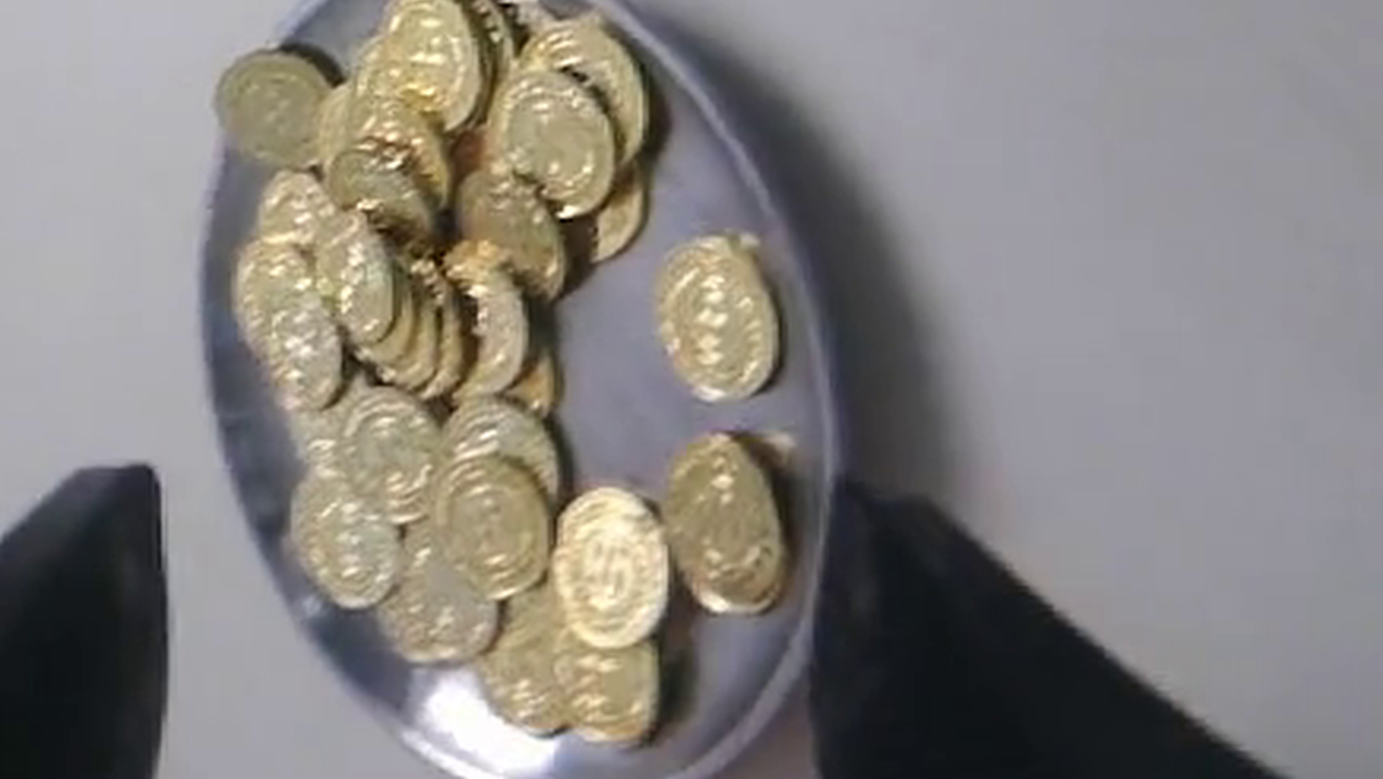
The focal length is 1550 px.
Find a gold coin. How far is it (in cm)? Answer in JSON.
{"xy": [612, 574], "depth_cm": 34.3}
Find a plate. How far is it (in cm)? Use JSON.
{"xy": [628, 413], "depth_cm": 34.6}
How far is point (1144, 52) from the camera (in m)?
0.26
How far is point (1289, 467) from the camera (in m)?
0.25
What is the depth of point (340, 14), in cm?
38.7
